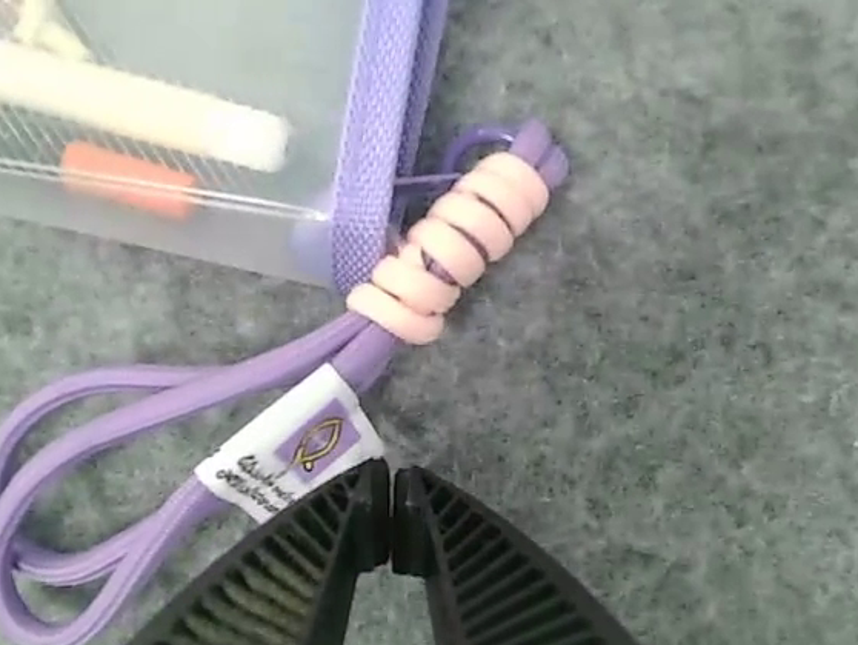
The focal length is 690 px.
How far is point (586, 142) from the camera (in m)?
0.15
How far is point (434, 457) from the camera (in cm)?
13.8
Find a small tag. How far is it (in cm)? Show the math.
Location: (314, 434)
Edge pixels: (227, 501), (359, 405)
Size in the image = sqrt((359 - 227)**2 + (501 - 405)**2) = 163 px
Actual size ~ 3.0 cm
Depth = focal length * actual size / size in the image = 690 * 3.0 / 163 = 12.7 cm
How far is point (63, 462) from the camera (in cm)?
12.6
